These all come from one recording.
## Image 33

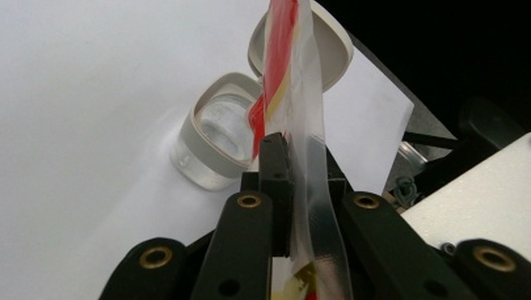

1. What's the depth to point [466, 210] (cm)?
10.5
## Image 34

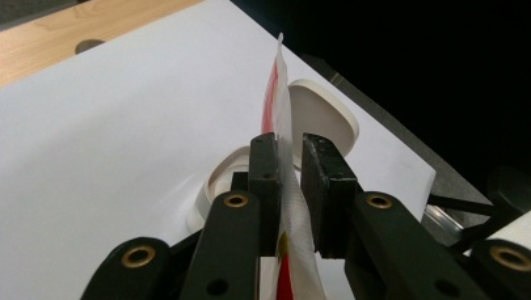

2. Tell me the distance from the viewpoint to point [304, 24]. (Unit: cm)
113.8
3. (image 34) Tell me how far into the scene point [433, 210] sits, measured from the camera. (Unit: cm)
139.7
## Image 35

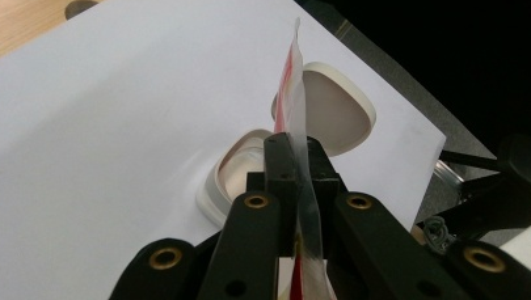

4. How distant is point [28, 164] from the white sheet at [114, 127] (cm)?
8.3
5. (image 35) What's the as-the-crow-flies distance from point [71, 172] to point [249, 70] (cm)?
24.4
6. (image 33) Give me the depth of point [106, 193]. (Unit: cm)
26.0
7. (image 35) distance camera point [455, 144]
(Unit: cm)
147.4
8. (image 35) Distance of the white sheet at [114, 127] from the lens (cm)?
30.4
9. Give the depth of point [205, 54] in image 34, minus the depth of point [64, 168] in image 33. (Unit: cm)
17.9
